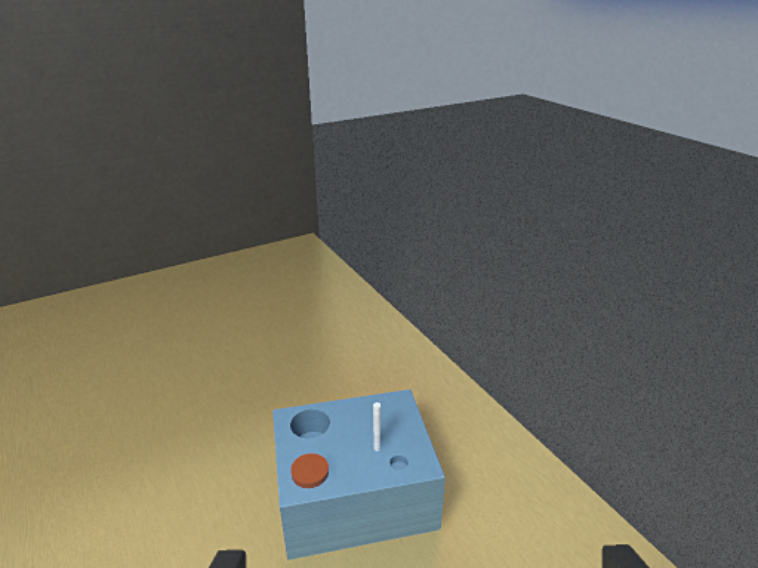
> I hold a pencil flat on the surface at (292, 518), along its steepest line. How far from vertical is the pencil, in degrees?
0
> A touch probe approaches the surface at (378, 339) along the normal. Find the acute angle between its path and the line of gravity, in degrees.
0
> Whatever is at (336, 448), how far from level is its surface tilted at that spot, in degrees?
0
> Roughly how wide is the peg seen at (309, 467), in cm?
3
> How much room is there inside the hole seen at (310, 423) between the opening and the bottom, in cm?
3
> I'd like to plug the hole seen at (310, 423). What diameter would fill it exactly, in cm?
4
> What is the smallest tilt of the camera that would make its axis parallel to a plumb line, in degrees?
59
